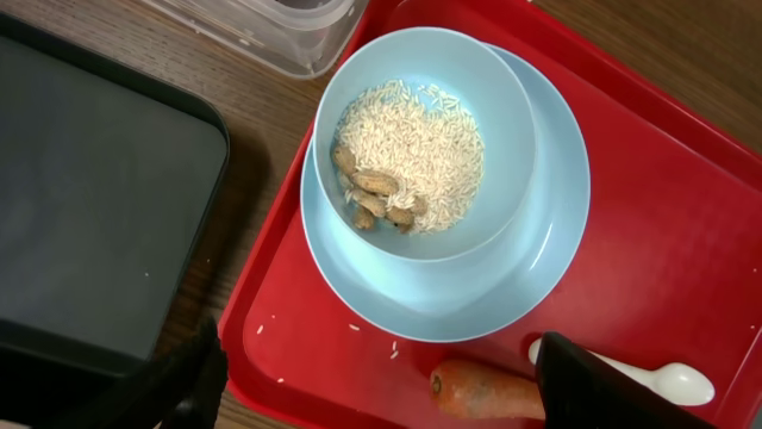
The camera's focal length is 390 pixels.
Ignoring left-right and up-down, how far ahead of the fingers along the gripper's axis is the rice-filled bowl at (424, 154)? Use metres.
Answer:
0.155
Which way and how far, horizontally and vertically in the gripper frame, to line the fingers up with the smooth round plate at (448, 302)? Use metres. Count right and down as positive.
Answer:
[0.046, 0.096]
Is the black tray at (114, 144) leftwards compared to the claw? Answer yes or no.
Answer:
Yes.
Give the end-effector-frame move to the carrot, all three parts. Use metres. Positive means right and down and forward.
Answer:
[0.061, 0.132, 0.096]
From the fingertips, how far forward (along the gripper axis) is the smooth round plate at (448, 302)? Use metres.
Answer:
0.139
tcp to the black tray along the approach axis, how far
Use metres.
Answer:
0.146
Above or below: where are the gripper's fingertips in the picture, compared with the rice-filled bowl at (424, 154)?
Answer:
Below.
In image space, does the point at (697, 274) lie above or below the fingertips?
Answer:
Above.
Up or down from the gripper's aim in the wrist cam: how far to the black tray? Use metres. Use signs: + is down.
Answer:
-0.012
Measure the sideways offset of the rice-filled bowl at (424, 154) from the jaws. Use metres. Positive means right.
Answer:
0.027
